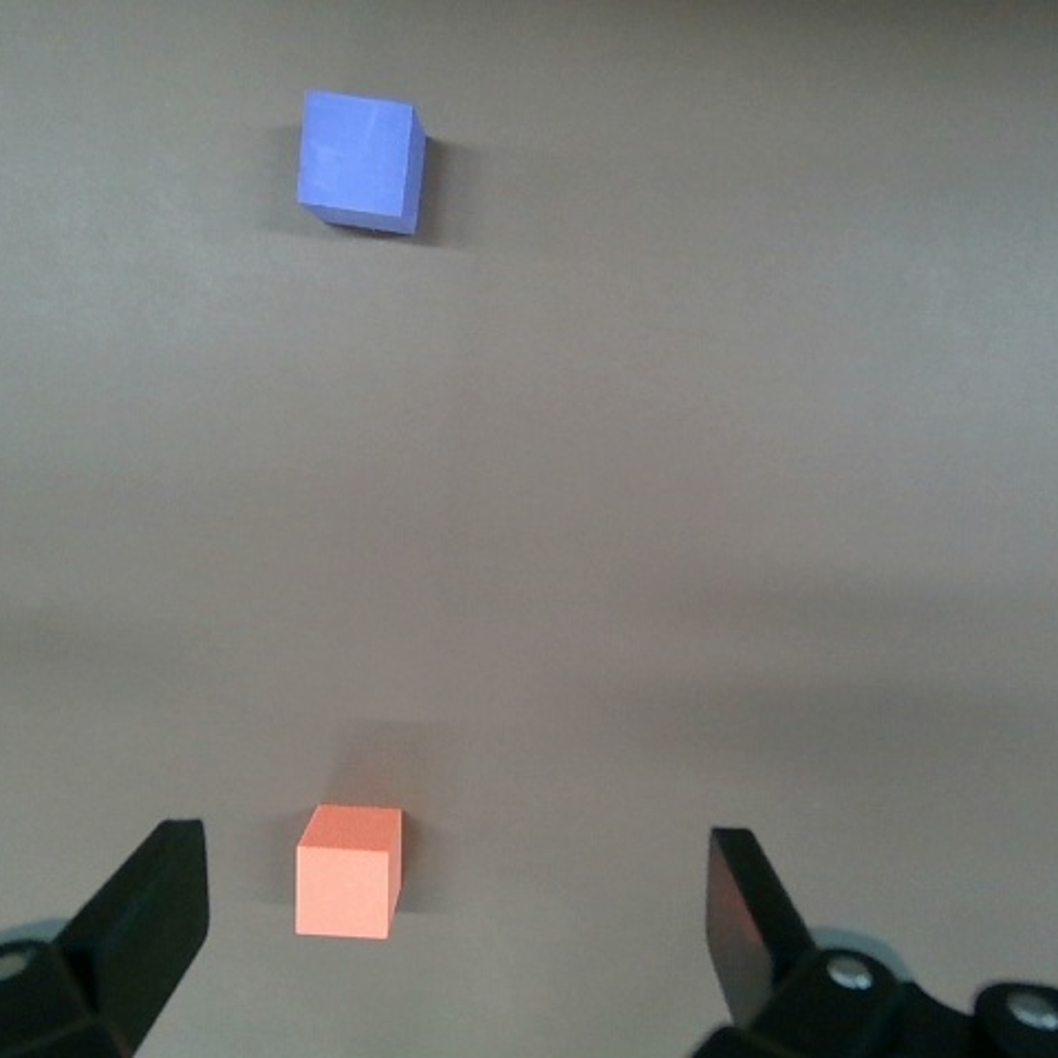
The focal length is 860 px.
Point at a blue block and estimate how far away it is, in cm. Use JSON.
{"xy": [362, 144], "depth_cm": 46.7}
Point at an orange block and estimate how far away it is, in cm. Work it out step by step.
Pixel: (351, 847)
Opposite edges: (346, 935), (350, 807)
Size in pixels = sqrt((350 - 346)^2 + (935 - 807)^2) = 128 px
Actual size ≈ 8.1 cm
Distance from the camera = focal length * actual size / size in pixels = 860 * 8.1 / 128 = 54.4 cm
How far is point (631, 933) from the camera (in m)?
0.622
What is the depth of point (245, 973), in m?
0.628
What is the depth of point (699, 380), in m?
0.551
